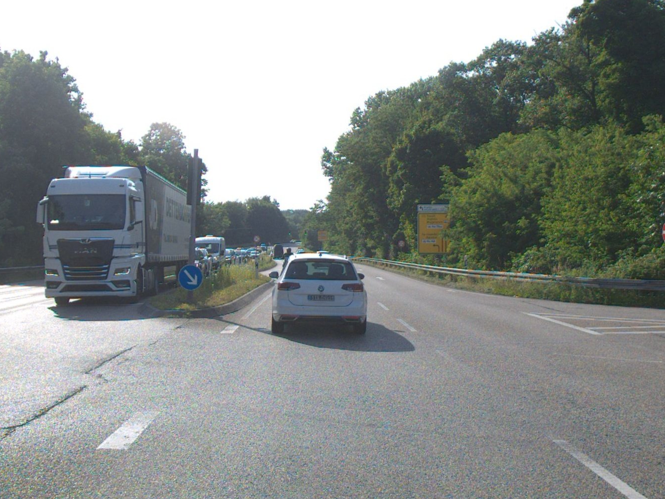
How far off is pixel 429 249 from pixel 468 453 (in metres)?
55.4

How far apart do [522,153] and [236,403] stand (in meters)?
43.0

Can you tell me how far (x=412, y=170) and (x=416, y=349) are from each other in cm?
6014

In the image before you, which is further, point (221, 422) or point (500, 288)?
point (500, 288)

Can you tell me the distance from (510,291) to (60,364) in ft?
76.3

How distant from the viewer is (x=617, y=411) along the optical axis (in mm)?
8068

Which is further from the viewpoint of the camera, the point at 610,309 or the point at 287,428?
the point at 610,309

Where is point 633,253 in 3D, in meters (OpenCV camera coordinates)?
(11.79, 0.15, 31.67)

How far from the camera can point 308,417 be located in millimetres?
7335

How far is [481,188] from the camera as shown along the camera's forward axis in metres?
45.3

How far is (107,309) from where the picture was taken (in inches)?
803

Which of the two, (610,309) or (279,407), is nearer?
(279,407)

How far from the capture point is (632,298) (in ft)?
84.5

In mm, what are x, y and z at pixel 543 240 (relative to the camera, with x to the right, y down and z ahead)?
(11093, -450, 42461)

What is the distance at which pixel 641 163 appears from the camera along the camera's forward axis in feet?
98.4

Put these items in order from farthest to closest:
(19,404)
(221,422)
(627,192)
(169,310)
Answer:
(627,192)
(169,310)
(19,404)
(221,422)

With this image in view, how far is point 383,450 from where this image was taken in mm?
6281

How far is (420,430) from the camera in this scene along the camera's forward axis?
6912 mm

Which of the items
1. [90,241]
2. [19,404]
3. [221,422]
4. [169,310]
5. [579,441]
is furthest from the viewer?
[90,241]

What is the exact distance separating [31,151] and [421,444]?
53.4 meters

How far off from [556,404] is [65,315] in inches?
526

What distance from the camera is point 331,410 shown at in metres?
7.77

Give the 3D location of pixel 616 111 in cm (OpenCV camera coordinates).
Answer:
(1797, -831, 5125)
